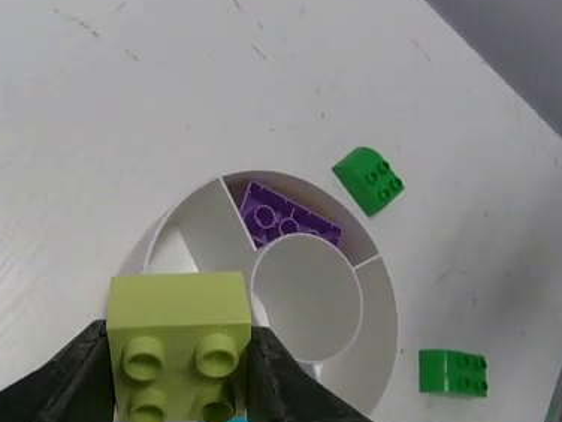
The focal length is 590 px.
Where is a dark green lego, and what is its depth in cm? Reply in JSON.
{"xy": [362, 171], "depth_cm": 44.2}
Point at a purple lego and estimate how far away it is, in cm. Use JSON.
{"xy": [272, 216], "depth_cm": 32.5}
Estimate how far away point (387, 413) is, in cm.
42.0
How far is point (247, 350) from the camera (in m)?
0.13
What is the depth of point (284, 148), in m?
0.44
